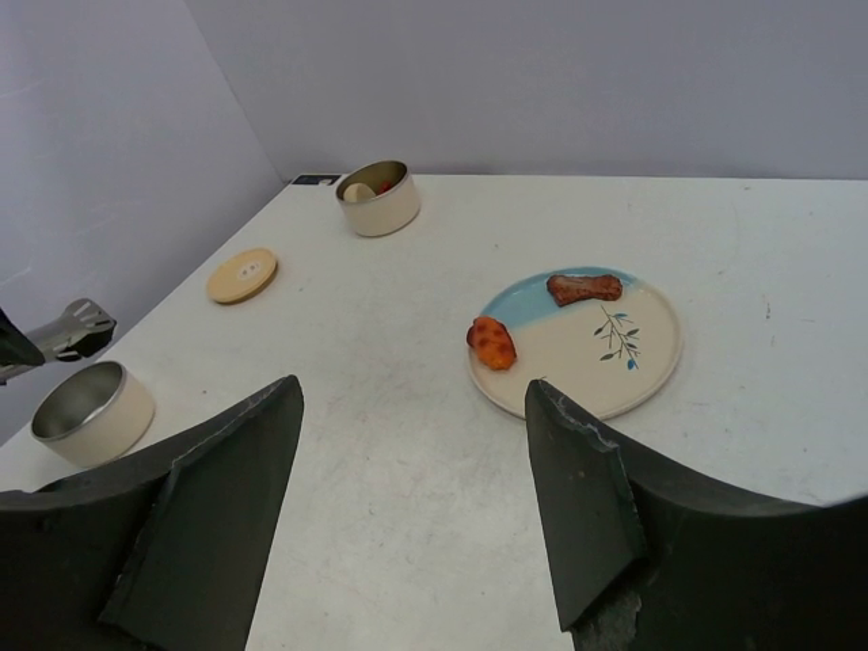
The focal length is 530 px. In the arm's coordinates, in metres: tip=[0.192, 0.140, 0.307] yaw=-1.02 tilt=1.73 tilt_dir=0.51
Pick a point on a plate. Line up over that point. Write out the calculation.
Plate: at (638, 373)
Spot straight below the gripper: below the picture
Offset right in the picture ≈ 0.110 m
Offset up in the picture ≈ 0.235 m
Picture right, in the arm's axes = (cos(yaw), sin(yaw)) = (cos(-1.02), sin(-1.02)) = (0.523, -0.852)
Picture up, in the arm's axes = (-sin(yaw), cos(yaw)) = (0.852, 0.523)
Move = offset right × picture right + offset up × picture up = 0.110 × (0.523, -0.852) + 0.235 × (0.852, 0.523) = (0.258, 0.029) m
Goal = tip + move = (0.192, 0.140) + (0.258, 0.029) = (0.450, 0.169) m
Distance to move = √(0.258² + 0.029²) = 0.260 m
Lined up to begin with (within 0.02 m)? 0.260 ≥ 0.02, so no
